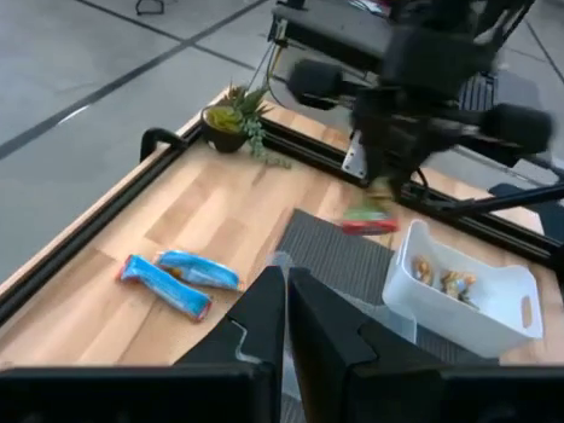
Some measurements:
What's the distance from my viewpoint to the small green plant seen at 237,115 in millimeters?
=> Close to 720 millimetres.
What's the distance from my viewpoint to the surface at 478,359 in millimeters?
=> Close to 568 millimetres.
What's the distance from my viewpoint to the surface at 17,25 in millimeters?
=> Close to 2570 millimetres.
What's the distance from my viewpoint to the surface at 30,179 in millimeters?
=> Close to 1655 millimetres.
